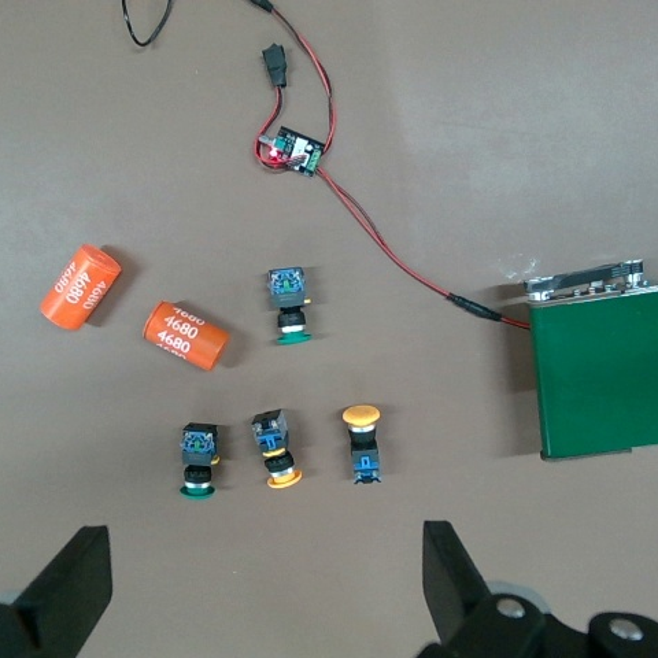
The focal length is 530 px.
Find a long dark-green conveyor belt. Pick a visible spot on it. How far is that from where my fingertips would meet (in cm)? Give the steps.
Where the fingertips would meet: at (269, 535), depth: about 16.4 cm
Long dark-green conveyor belt: at (635, 365), depth: about 49.4 cm
Forward = object depth - fingertip depth = 49.4 - 16.4 = 33.0 cm
Right of the fingertips: about 32.2 cm
Down from the fingertips: about -3.4 cm
Straight-line distance = sqrt(forward^2 + right^2 + down^2) = sqrt(33.0^2 + 32.2^2 + (-3.4)^2) = 46.2 cm
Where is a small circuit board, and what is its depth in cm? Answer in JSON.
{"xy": [296, 148], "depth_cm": 53.7}
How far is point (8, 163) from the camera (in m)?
0.561
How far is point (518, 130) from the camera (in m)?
0.533
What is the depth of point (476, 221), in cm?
54.9
